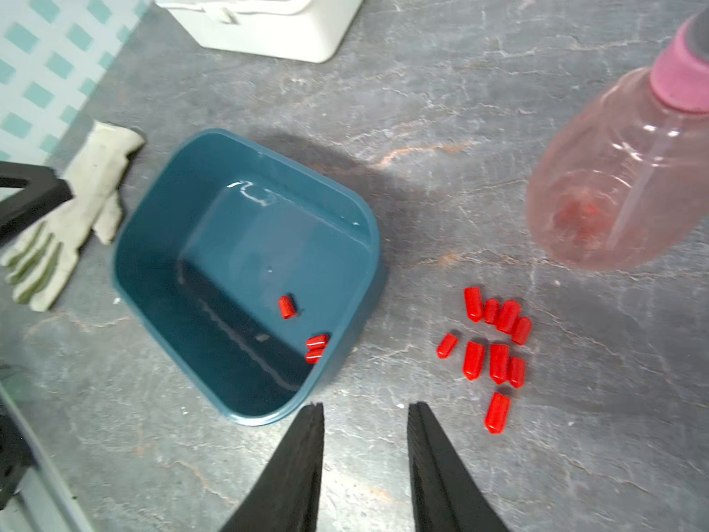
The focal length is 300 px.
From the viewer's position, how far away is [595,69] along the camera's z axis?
0.245 m

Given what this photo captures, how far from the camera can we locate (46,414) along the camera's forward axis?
34.5 cm

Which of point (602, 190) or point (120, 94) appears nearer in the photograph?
point (602, 190)

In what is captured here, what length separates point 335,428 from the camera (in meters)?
0.235

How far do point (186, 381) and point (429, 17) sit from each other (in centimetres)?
43.9

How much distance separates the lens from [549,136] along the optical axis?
0.242m

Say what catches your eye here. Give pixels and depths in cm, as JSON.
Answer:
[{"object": "loose red sleeves", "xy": [498, 362], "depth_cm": 20.2}]

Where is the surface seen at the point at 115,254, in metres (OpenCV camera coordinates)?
(-0.218, -0.010, 0.280)

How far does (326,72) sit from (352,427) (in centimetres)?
35.5

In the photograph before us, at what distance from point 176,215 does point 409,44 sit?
1.007 feet

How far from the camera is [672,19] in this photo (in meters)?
0.235

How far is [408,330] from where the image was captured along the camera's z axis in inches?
9.33

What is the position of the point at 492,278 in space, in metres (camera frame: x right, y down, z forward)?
(0.107, 0.009, 0.226)

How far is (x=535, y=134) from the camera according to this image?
0.247 metres

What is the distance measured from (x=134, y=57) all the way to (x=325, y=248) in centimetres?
54.7

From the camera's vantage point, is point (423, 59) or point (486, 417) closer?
point (486, 417)

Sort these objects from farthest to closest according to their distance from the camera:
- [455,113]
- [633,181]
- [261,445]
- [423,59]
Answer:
[423,59], [455,113], [261,445], [633,181]

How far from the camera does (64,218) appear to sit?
0.433 metres
